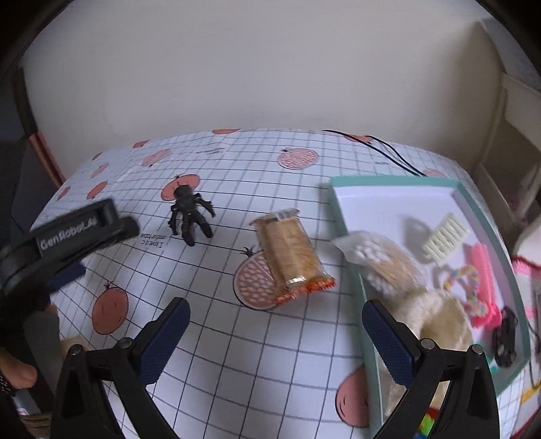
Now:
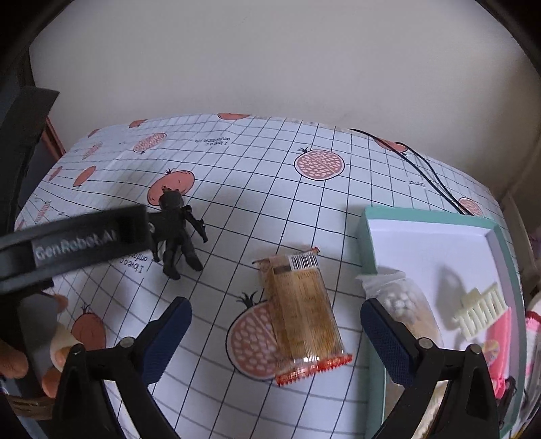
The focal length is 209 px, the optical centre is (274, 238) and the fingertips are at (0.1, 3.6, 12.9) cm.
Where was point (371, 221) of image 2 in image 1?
[338, 188]
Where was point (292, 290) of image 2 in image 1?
[280, 232]
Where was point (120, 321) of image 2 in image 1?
[142, 286]
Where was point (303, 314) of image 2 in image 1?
[289, 246]
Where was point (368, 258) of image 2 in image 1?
[338, 214]
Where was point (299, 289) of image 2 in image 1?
[284, 231]
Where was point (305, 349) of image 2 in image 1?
[293, 270]
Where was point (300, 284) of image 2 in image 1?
[285, 228]
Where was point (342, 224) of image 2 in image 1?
[317, 195]
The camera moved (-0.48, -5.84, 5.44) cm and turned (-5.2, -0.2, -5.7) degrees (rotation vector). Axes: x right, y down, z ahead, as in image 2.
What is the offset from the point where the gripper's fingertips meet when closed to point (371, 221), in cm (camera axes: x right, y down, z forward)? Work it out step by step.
Match in image 1: (338, 188)
Lens distortion: small
With the camera's turn undone = (338, 188) rotated by (5.2, 0.2, 5.7) degrees = (346, 174)
Shift in y = 174 − 221 = -47 px
Pixels from centre = 174 − 238 = -64 px
Depth = (focal length × move down − pixels from centre × move ahead) ÷ shift = (209 × (-5.84) − (-64) × 5.44) ÷ (-47) = (-1220.56 − (-348.16)) ÷ (-47) = -872.4 ÷ (-47) = 18.6 cm
Right of the camera ≈ 9.5 cm
Down from the camera ≈ -1.6 cm
From the fingertips = (right, down, depth) − fingertips = (9.5, -1.6, 18.6) − (0.1, 3.6, 12.9) = (9.4, -5.2, 5.7) cm
Between the fingers? no
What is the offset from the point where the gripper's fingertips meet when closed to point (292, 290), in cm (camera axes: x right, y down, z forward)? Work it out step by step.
Match in image 1: (280, 232)
Lens distortion: small
With the camera's turn undone = (280, 232) rotated by (5.2, 0.2, 5.7) degrees = (282, 214)
Shift in y = 214 − 290 = -76 px
Pixels from centre = 214 − 238 = -24 px
Depth = (focal length × move down − pixels from centre × move ahead) ÷ shift = (209 × (-5.84) − (-24) × 5.44) ÷ (-76) = (-1220.56 − (-130.56)) ÷ (-76) = -1090 ÷ (-76) = 14.3 cm
Right of the camera ≈ 1.3 cm
Down from the camera ≈ 3.7 cm
From the fingertips = (right, down, depth) − fingertips = (1.3, 3.7, 14.3) − (0.1, 3.6, 12.9) = (1.2, 0.1, 1.4) cm
Between the fingers? maybe
